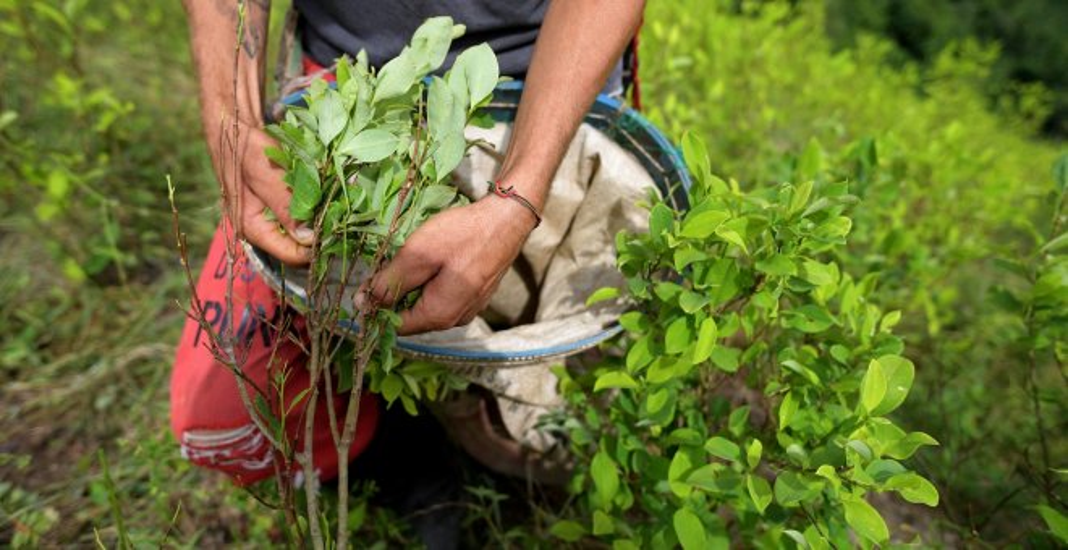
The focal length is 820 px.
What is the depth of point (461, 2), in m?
0.857
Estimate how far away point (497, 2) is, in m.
0.859
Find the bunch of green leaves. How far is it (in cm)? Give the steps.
Pixel: (381, 143)
Opposite edges: (316, 266), (461, 26)
Span in the image = sqrt((461 - 316)^2 + (266 - 26)^2) = 280 px
Physical span ≈ 22.0 cm
Depth = focal length * physical span / span in the image = 820 * 22.0 / 280 = 64.4 cm
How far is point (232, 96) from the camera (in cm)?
81.4
